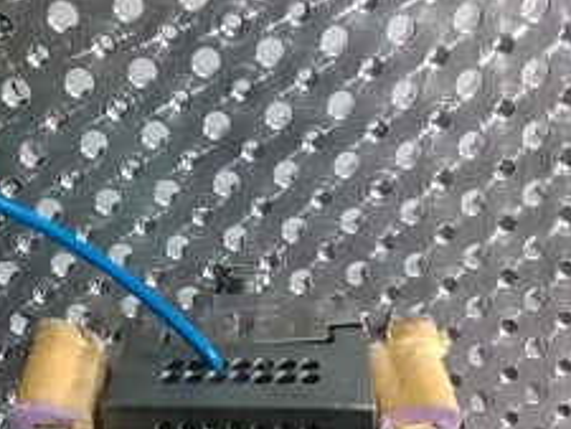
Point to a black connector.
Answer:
(244, 384)

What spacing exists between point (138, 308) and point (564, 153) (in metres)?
0.148

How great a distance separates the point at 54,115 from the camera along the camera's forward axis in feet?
0.765

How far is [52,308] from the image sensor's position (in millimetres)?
255

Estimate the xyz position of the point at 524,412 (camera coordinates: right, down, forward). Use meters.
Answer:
(0.088, 0.073, 0.289)

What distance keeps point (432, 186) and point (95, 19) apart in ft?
0.385

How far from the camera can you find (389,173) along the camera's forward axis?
24.7cm

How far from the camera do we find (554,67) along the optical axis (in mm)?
242

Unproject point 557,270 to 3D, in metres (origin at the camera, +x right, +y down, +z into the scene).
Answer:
(0.092, 0.019, 0.267)

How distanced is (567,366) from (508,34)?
4.85 inches

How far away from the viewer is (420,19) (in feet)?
0.759

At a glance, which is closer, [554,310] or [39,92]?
[39,92]

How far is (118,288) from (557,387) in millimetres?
163

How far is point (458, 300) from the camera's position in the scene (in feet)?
0.875

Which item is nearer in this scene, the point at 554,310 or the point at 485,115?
the point at 485,115

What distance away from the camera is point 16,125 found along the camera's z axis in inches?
9.11

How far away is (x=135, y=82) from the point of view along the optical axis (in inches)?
9.06

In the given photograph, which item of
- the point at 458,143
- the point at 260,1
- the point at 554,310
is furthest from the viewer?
the point at 554,310
